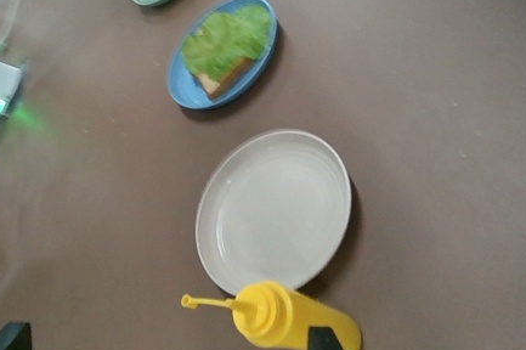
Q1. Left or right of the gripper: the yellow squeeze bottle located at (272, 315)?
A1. Right for the yellow squeeze bottle located at (272, 315).

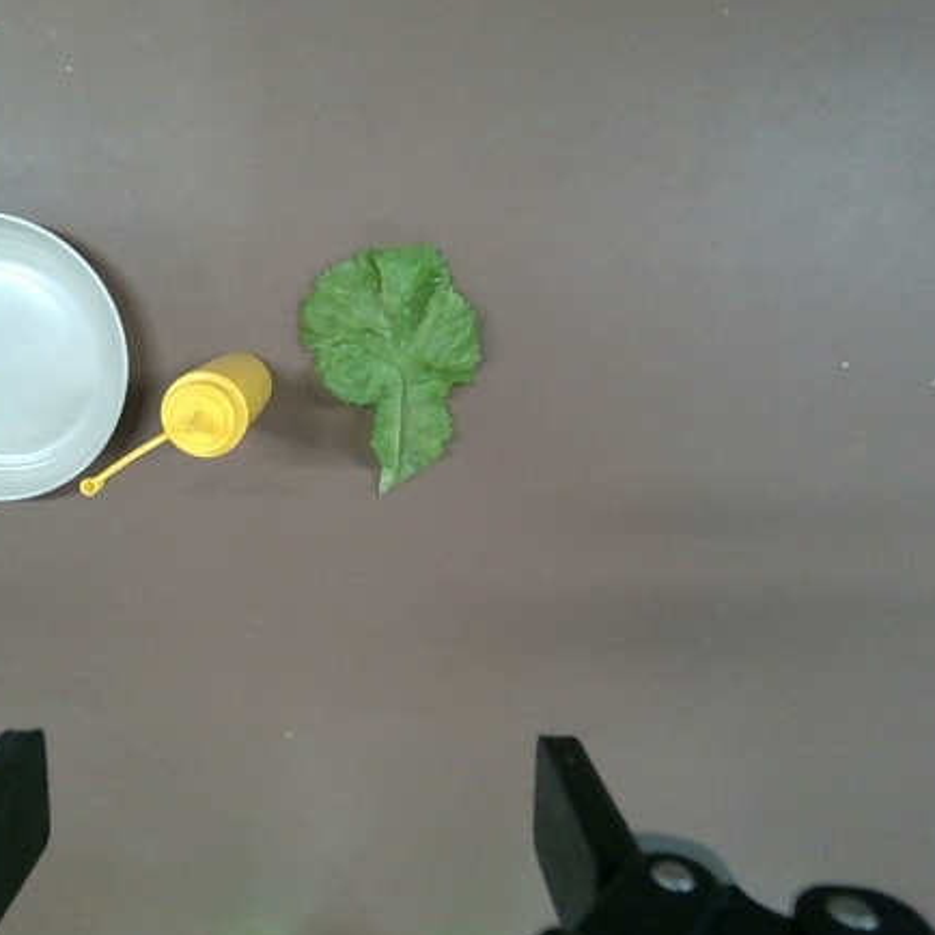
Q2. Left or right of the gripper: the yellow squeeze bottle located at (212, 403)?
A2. Left for the yellow squeeze bottle located at (212, 403).

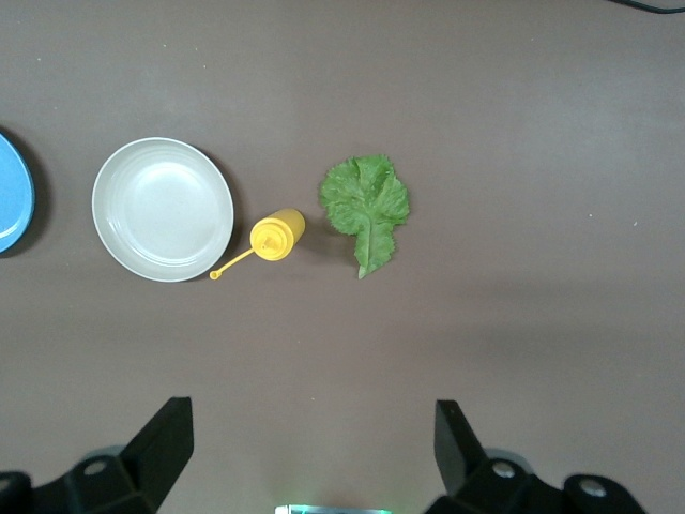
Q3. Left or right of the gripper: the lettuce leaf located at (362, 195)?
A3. Right for the lettuce leaf located at (362, 195).

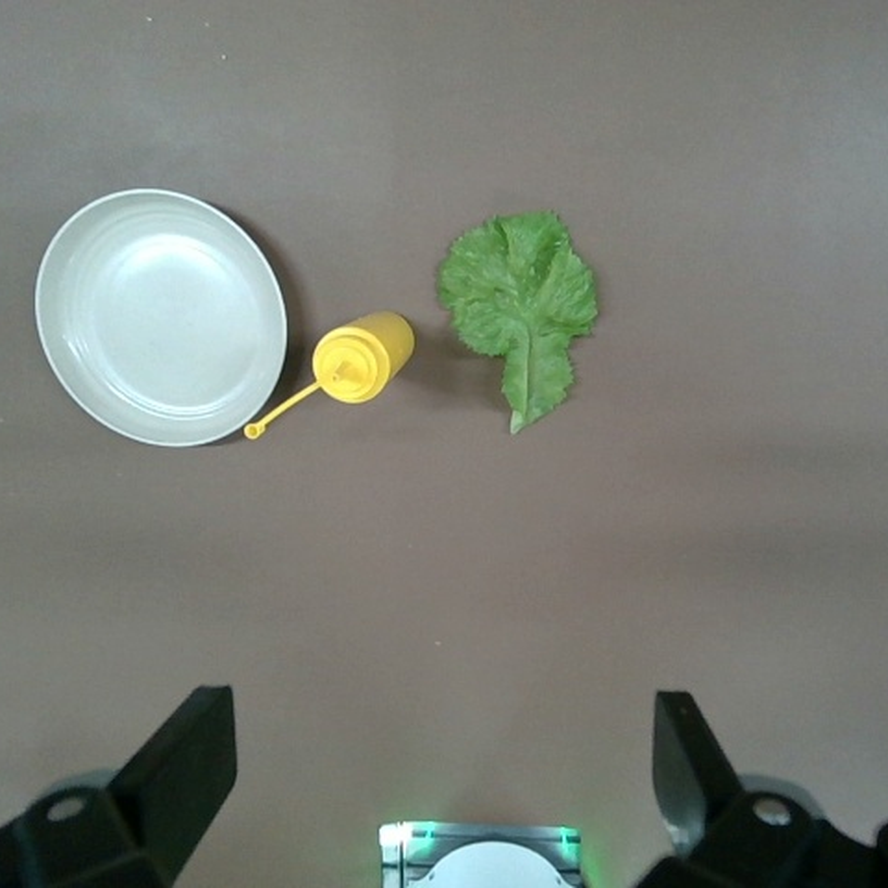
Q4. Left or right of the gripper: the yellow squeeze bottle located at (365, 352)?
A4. Left for the yellow squeeze bottle located at (365, 352).

